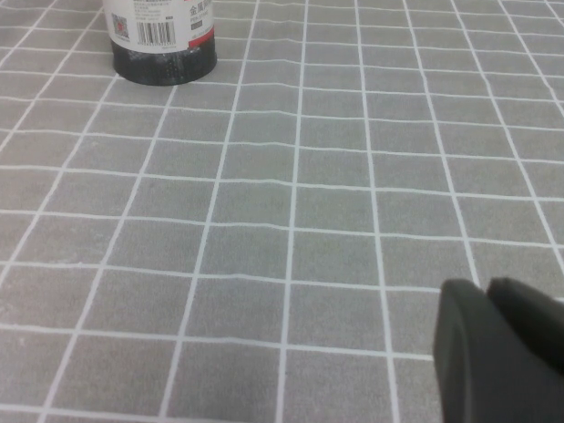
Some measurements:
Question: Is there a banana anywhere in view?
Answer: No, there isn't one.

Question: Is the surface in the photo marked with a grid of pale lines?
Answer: Yes, pale lines cross the grey surface in a grid.

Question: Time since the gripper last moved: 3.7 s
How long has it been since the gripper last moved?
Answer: 3.7 seconds

Question: distance from camera to the surface at column 364, row 39? Measure in millimeters. Just the number.
Answer: 495

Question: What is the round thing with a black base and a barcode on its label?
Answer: It looks like the lower part of a labelled container, such as a jar or bottle.

Question: What's the depth to the surface at column 532, row 240? Measure in millimeters. Just the number.
Answer: 311

